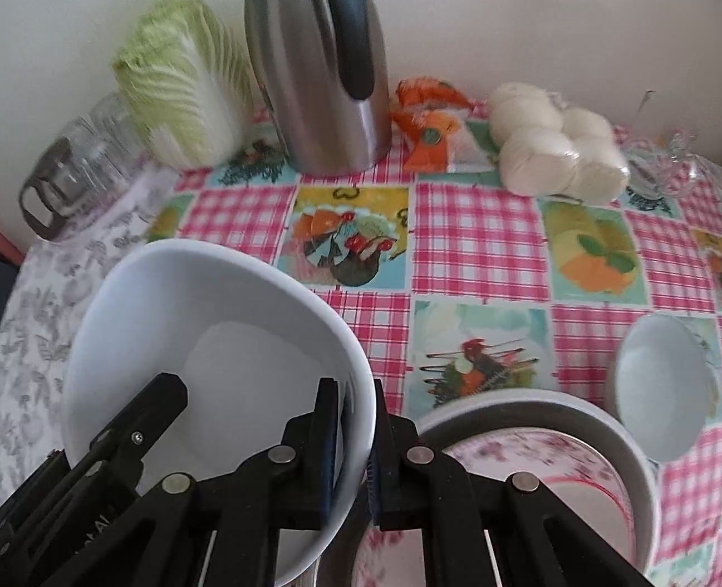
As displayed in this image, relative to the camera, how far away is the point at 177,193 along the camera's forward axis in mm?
368

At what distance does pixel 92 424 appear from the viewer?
93 millimetres

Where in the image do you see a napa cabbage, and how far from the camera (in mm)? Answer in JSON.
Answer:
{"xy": [183, 78], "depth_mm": 246}

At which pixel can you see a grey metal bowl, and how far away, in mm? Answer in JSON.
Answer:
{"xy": [612, 435], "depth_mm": 159}

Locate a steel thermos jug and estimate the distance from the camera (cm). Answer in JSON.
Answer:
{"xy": [317, 73], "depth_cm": 24.3}

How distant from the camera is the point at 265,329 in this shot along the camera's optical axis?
0.122 m

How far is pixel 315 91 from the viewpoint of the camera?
10.22 inches

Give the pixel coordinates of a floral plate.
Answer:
(534, 468)

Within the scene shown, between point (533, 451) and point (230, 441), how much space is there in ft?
0.569

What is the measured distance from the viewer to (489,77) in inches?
15.15

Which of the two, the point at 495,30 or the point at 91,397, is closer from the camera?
the point at 91,397

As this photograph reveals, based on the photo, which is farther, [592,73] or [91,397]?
[592,73]

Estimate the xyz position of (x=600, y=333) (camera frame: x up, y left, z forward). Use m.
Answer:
(-0.034, -0.208, 0.242)

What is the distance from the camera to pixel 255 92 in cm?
39.6

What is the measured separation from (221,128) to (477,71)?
344 mm

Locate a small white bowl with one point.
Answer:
[665,385]

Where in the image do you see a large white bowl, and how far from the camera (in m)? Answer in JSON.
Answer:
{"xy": [228, 329], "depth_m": 0.127}

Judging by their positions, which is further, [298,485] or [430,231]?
[430,231]

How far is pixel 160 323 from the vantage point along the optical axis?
0.380 feet

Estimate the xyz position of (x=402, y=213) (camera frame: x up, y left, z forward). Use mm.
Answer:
(75, -40, 315)

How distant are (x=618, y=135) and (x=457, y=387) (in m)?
0.449

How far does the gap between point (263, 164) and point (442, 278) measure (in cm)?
24.8

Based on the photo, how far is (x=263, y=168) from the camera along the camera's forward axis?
1.209 ft
